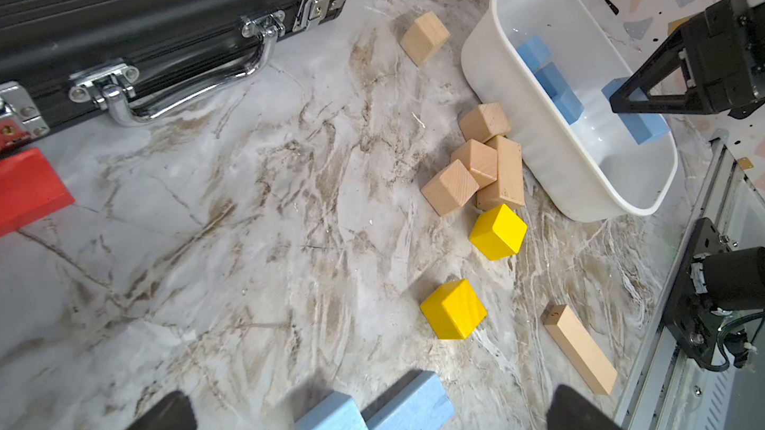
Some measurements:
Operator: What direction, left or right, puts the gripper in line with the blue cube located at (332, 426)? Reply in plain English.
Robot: Pretty sure it's left.
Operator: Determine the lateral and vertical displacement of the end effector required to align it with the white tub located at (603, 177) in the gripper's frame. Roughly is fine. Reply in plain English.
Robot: You'd move 20 centimetres right and 3 centimetres down.
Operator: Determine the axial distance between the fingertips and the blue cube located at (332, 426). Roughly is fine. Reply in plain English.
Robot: That'd be 6 centimetres.
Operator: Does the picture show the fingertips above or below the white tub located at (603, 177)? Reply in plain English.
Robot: In the picture, the fingertips are below the white tub located at (603, 177).
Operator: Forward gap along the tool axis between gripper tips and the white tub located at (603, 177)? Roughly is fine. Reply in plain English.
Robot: I'd say 22 centimetres.
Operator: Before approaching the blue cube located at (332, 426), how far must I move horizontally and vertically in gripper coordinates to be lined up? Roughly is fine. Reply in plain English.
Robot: It's 2 centimetres left and 10 centimetres down in the gripper's frame.
